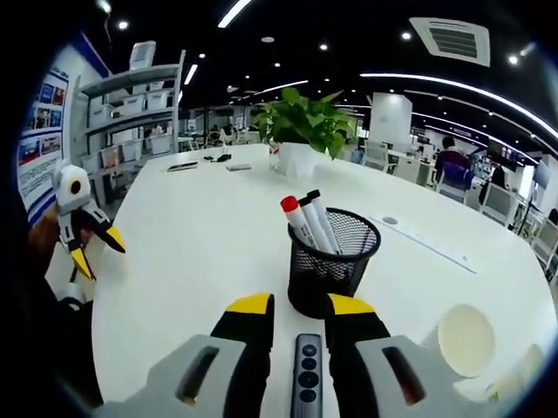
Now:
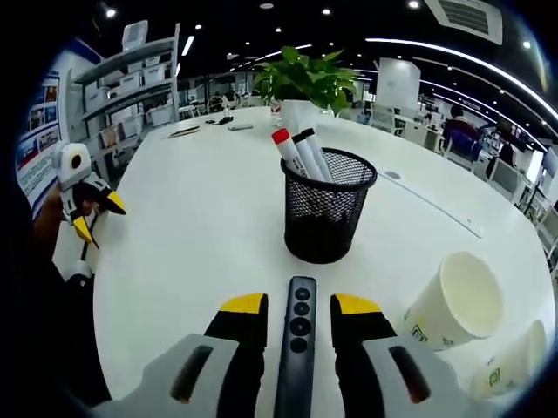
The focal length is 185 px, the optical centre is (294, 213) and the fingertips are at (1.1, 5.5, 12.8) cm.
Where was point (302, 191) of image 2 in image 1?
[309, 259]
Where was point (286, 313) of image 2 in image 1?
[294, 367]
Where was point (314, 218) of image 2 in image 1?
[318, 275]
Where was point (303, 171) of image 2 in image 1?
[310, 238]
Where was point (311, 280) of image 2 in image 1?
[317, 337]
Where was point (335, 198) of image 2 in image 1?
[341, 267]
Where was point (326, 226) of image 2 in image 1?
[331, 288]
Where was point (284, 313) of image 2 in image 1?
[292, 366]
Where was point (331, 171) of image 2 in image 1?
[335, 233]
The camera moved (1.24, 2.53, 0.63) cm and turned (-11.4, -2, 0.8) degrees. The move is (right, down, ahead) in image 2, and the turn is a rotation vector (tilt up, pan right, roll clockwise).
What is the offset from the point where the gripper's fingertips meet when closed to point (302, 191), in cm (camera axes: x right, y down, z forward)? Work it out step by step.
Match in image 1: (309, 259)
Lens distortion: small
Without the rotation = (309, 259) rotated by (11.4, 2, -0.8) degrees = (315, 221)
Parallax in y = 221 - 191 = 30 px
Pixels from centre = 221 - 213 = 8 px
Depth = (focal length · move down - pixels from centre · move ahead) / parallax = (185 · 2.53 - 8 · 0.63) / 30 = (468.05 - 5.04) / 30 = 463.01 / 30 = 15.4 cm
Right of the camera = (x - centre x) · depth / focal length = (302 - 294) · 15.4 / 185 = 0.7 cm
Down from the camera = (y - centre y) · depth / focal length = (191 - 213) · 15.4 / 185 = -1.8 cm
From the fingertips = (right, down, depth) - fingertips = (0.7, -1.8, 15.4) - (1.1, 5.5, 12.8) = (-0.4, -7.3, 2.6) cm
Between the fingers? no
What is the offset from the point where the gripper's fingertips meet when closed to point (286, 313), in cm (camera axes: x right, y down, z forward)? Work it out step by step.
Match in image 1: (294, 367)
Lens distortion: large, but it mostly cancels out here
Without the rotation = (294, 367) rotated by (11.4, 2, -0.8) degrees = (302, 313)
Parallax in x = 302 - 286 = 16 px
Pixels from centre = 302 - 294 = 8 px
Depth = (focal length · move right - pixels from centre · move ahead) / parallax = (185 · 1.24 - 8 · 0.63) / 16 = (229.4 - 5.04) / 16 = 224.36 / 16 = 14.0 cm
Right of the camera ≈ -0.7 cm
Down from the camera ≈ 8.6 cm
From the fingertips = (right, down, depth) - fingertips = (-0.7, 8.6, 14.0) - (1.1, 5.5, 12.8) = (-1.8, 3.1, 1.2) cm
Between the fingers? no
